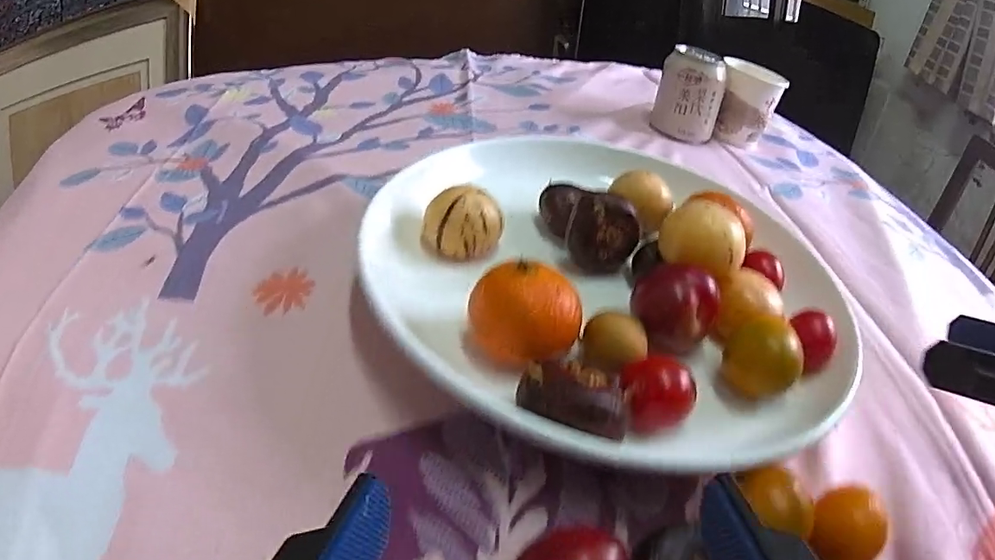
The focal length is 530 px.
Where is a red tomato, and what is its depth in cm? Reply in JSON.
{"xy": [659, 385], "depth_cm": 19.4}
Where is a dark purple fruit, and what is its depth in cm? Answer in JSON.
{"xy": [605, 230], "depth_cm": 26.2}
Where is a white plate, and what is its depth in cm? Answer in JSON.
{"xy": [419, 296], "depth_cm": 23.8}
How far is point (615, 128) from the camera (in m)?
0.478
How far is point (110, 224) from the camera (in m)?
0.259
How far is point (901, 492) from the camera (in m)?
0.207
